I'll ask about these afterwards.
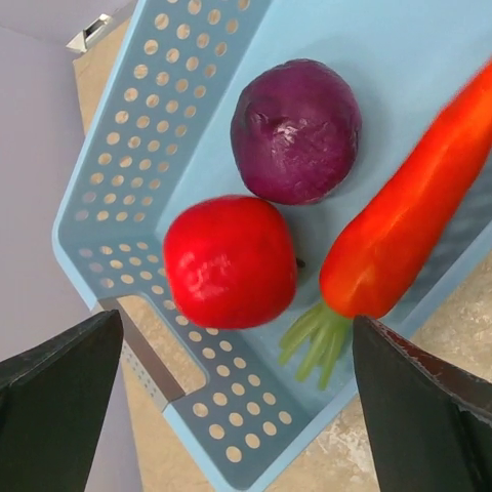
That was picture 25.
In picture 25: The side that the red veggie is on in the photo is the right.
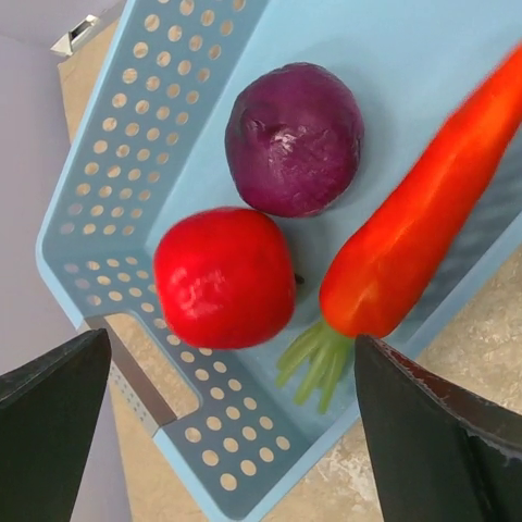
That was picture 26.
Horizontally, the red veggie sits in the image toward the right.
